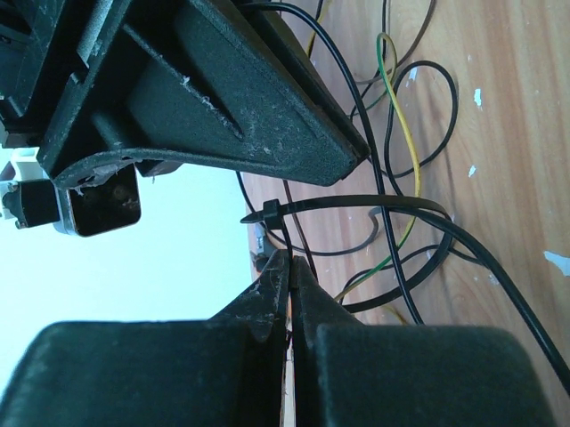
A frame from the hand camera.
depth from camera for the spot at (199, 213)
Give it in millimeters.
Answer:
Its depth is about 664 millimeters.
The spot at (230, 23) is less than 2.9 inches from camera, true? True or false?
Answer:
false
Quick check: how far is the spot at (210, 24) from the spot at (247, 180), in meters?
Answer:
About 0.537 meters apart.
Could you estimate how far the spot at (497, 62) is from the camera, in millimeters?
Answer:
About 116 millimeters.
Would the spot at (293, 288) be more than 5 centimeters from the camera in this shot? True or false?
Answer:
true
